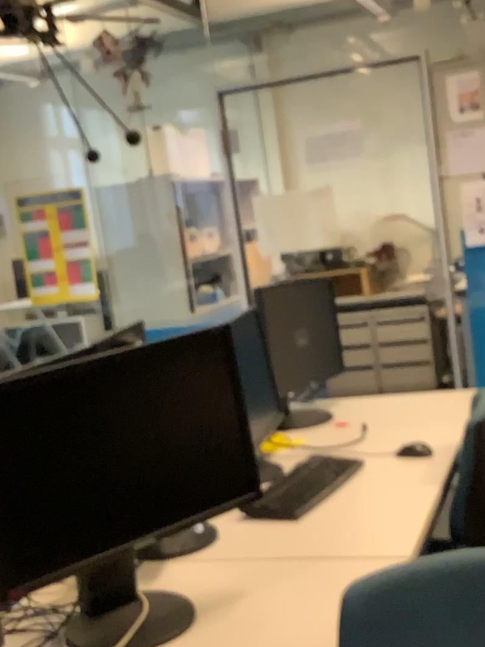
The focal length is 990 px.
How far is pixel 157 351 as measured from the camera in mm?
1855

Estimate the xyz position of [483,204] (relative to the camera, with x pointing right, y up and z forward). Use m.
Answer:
(1.12, 0.56, 4.60)

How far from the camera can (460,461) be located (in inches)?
96.9

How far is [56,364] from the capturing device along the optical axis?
178 centimetres

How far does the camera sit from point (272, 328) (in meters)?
3.23

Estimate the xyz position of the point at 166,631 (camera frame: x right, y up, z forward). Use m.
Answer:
(-0.14, -0.56, 1.81)

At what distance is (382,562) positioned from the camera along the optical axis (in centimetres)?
203

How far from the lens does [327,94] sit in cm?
474

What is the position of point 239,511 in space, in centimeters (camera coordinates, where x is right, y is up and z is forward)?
(-1, -45, 238)

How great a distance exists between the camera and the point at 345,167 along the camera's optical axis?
4744 millimetres

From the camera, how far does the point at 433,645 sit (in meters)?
1.34

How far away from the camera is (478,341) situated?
4752 millimetres
